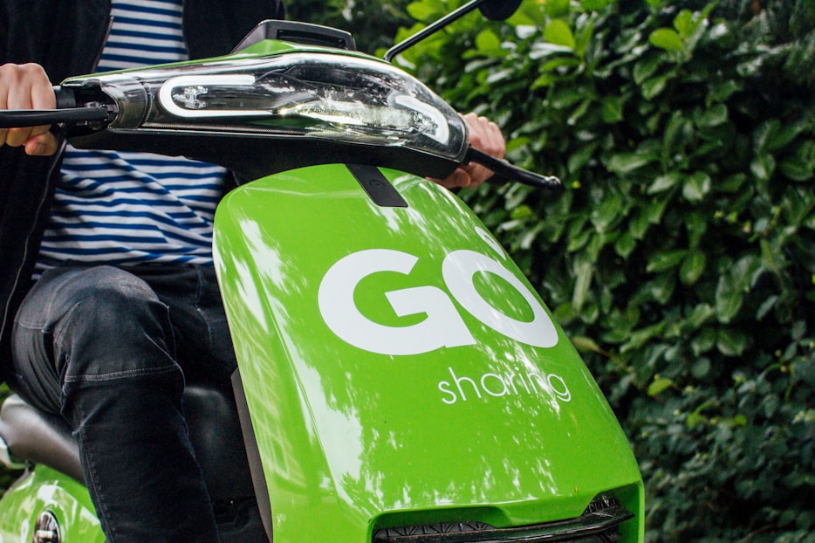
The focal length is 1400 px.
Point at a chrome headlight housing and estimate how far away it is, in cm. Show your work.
Pixel: (287, 99)
Endpoints: (67, 83), (462, 120)
Size in the image = √((462 − 67)² + (120 − 83)²) = 397 px
Actual size ≈ 42.6 cm
Depth = focal length × actual size / size in the image = 1400 × 42.6 / 397 = 150.2 cm
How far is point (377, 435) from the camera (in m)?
1.251
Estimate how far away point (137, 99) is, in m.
1.435
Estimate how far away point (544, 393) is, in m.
1.331
